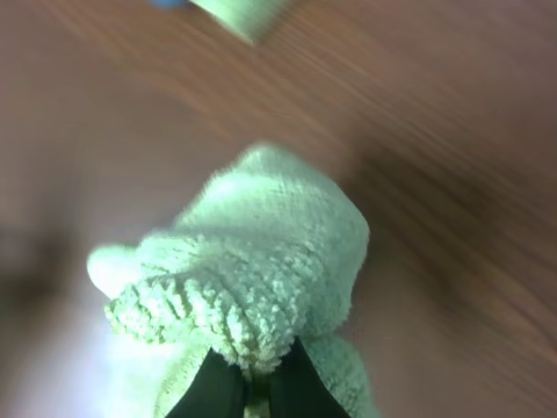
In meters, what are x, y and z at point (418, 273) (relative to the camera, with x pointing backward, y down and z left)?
(-0.267, 0.044, -0.096)

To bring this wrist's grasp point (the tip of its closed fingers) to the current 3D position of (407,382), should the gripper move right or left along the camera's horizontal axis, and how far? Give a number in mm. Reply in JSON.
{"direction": "right", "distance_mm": 94}

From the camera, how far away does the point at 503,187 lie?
265 mm

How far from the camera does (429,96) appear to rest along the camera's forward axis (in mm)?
278

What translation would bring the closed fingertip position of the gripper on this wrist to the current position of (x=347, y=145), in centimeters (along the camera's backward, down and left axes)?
(-18.8, -8.1, -5.8)

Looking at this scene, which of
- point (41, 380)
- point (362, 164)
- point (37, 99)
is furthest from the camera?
point (37, 99)

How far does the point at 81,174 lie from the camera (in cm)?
31.4

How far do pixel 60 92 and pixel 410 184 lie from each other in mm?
308

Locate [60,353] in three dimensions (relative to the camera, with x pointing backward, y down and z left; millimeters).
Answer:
(-301, 121, 182)

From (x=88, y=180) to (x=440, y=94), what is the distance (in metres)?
0.287

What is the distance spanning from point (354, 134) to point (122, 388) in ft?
0.880

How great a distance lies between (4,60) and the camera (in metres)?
0.340

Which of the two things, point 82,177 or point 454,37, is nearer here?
point 454,37

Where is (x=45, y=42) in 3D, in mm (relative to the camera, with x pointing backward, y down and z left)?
(-334, -157, 219)

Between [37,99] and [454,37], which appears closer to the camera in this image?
[454,37]

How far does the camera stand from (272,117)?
29.4cm

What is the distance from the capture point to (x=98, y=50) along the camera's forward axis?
1.065 ft

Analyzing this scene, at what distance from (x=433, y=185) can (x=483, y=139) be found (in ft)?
0.149

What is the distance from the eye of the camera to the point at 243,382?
67 mm

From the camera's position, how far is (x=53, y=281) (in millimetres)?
308

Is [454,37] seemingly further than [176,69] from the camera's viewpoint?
No

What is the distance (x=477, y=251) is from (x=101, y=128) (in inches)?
12.13

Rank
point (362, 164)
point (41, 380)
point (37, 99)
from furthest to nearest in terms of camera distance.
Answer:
point (37, 99) > point (41, 380) > point (362, 164)

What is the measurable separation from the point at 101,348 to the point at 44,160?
17.2cm

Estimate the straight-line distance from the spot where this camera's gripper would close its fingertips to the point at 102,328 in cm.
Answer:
25.2

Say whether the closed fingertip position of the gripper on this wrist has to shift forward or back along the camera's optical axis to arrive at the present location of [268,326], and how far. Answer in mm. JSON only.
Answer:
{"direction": "back", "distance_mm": 21}

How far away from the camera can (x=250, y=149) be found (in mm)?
293
